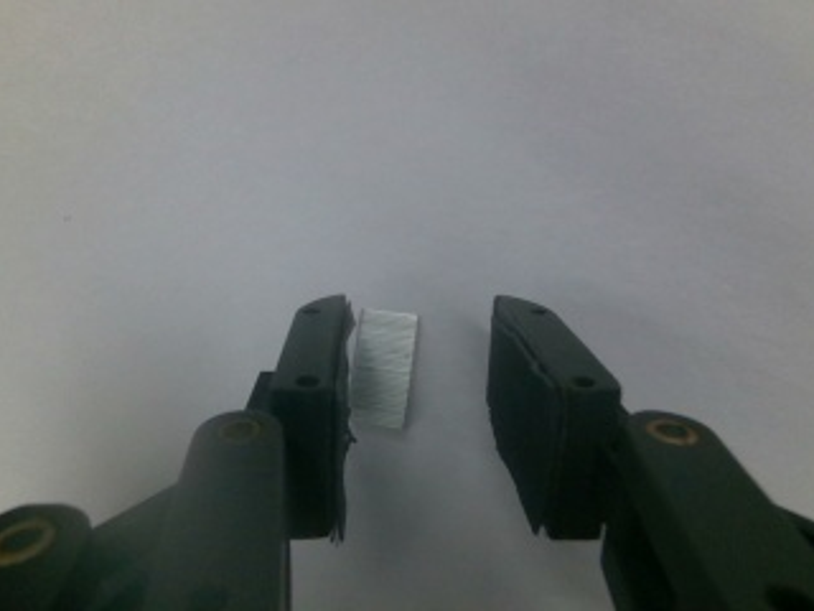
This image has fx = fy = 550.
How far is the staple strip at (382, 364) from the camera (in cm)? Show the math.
Physical span ~ 2.6 cm
Endpoints: (376, 425), (388, 311)
Span in pixels = sqrt((388 - 376)**2 + (425 - 311)**2) = 115 px
Depth = focal length * physical span / span in pixels = 550 * 2.6 / 115 = 12.4 cm
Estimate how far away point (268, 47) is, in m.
0.144
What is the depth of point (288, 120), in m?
0.139
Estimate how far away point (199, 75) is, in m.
0.146
